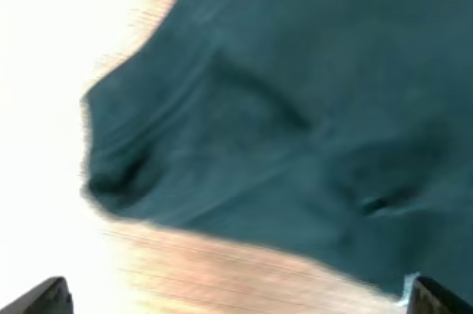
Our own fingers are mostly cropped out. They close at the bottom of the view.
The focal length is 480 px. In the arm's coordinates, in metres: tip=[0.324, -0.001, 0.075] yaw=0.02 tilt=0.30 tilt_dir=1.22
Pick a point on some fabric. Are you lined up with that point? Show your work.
Fabric: at (409, 101)
Spot straight below the gripper: (217, 181)
Gap right in the picture ≈ 0.075 m
Gap up in the picture ≈ 0.030 m
Picture right, in the arm's axes = (cos(yaw), sin(yaw)) = (cos(0.02), sin(0.02)) = (1.000, 0.020)
Picture up, in the arm's axes = (-sin(yaw), cos(yaw)) = (-0.020, 1.000)
Move = gap right * picture right + gap up * picture up = 0.075 * (1.000, 0.020) + 0.030 * (-0.020, 1.000) = (0.074, 0.032) m
Target = tip + move = (0.324, -0.001) + (0.074, 0.032) = (0.398, 0.031) m
Length of the move = sqrt(0.074^2 + 0.032^2) = 0.081 m
Lined up (within 0.02 m)? 0.081 >= 0.02, so no
